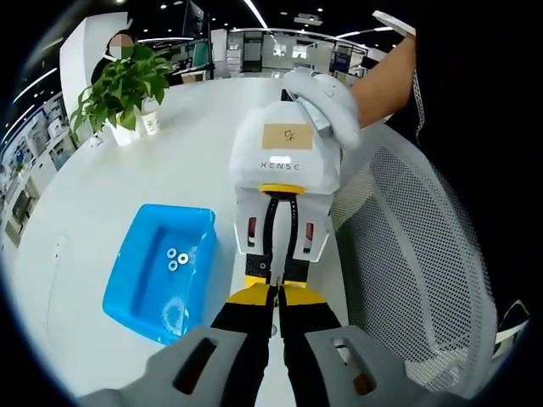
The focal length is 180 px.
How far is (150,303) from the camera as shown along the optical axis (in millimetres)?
163

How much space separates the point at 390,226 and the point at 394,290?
0.295ft

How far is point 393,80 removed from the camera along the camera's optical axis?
6.53 inches

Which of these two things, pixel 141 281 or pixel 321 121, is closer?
pixel 321 121

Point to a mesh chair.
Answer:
(416, 255)

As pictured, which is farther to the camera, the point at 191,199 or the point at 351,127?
the point at 191,199

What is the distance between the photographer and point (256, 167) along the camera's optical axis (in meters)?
0.089

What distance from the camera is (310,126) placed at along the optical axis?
0.288 feet

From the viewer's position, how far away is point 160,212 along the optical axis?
0.708 ft

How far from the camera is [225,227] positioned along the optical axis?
0.260 meters

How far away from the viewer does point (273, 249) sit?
24.1 cm

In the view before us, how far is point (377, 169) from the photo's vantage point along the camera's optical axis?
258 mm

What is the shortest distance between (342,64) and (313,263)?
624.3cm

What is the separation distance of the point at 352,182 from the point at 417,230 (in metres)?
0.160

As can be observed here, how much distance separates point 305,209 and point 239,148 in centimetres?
8.0

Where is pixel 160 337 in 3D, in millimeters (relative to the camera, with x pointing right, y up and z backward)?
(-107, -125, -107)

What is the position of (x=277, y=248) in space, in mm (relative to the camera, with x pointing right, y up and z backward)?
(3, -60, -243)

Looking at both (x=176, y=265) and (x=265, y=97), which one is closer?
(x=176, y=265)
